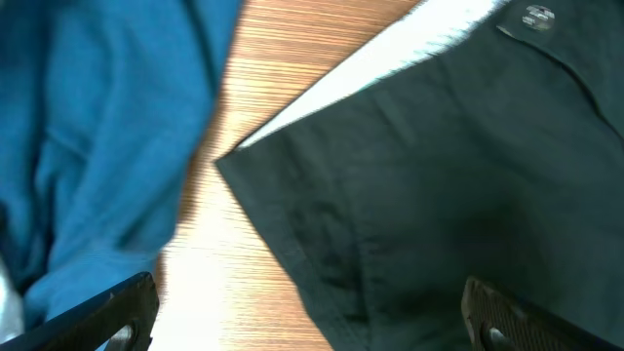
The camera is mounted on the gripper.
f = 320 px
- left or right of the jaws: the fabric at 443,180
= right
- Distance from the jaw tips to the button at 538,19 along the approach axis in inches? Number only.
= 6.7
- Which direction and how far sideways to align the fingertips with the button at 538,19 in inches?
= right by 6.1
